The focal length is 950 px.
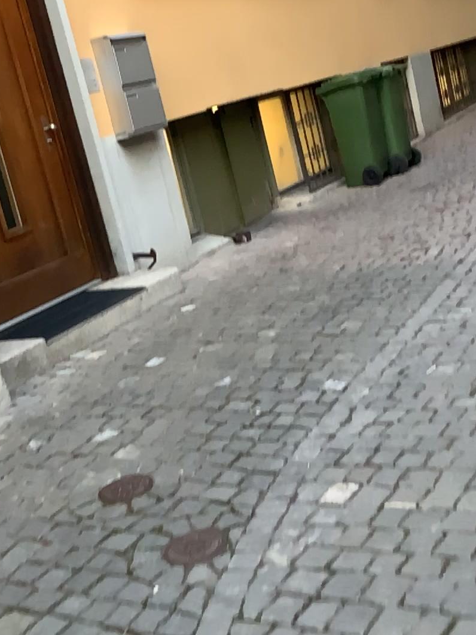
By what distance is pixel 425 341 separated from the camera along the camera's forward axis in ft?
13.6

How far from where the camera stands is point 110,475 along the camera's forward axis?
345 cm

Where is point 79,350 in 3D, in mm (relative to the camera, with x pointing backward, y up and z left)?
(-5045, -167, 828)

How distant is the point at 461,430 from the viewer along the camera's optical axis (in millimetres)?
3151

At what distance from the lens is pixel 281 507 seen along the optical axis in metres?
2.97

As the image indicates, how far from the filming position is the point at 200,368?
175 inches

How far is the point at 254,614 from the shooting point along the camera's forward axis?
2441mm

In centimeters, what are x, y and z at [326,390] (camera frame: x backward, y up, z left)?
(-386, -29, -36)

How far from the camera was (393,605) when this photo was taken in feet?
7.60

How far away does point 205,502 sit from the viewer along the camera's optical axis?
10.2 ft

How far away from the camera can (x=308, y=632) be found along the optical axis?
231 centimetres

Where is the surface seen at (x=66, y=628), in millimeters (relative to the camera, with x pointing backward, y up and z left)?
(-2569, -800, 444)
